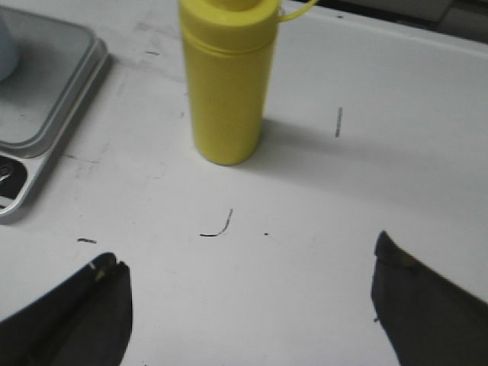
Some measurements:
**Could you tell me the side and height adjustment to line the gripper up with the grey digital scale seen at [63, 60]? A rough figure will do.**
left by 165 millimetres, up by 47 millimetres

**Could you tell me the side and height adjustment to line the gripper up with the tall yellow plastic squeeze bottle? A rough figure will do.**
left by 11 millimetres, up by 70 millimetres

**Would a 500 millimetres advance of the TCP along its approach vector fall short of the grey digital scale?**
no

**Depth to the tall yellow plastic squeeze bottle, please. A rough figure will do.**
213 millimetres

